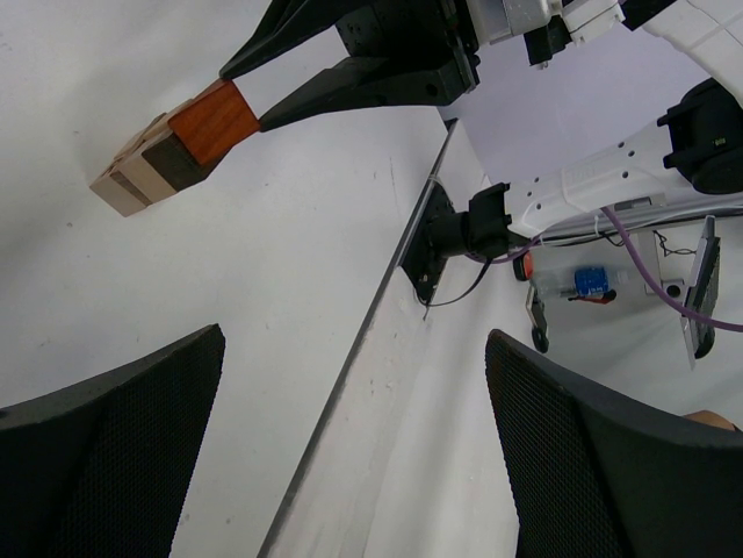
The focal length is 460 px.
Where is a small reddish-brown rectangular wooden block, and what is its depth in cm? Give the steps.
Location: (217, 119)
Opposite edges: (184, 145), (244, 101)
Apparent size = √((244 - 184)² + (145 - 101)²) = 74 px
Actual size ≈ 4.1 cm
Distance from the camera = focal length · actual size / apparent size = 460 · 4.1 / 74 = 25.5 cm
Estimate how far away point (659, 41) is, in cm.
65.4
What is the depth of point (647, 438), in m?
0.062
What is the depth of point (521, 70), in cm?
74.4
